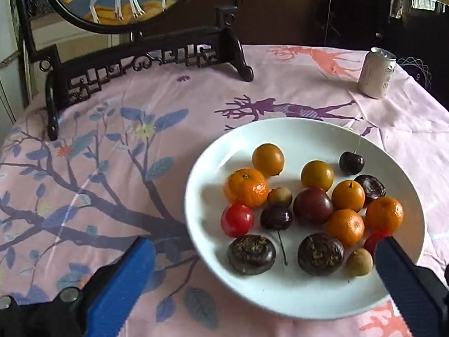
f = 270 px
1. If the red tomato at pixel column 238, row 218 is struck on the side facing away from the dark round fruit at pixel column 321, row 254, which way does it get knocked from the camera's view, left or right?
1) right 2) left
1
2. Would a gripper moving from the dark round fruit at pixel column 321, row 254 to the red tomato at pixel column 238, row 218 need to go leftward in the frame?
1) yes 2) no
1
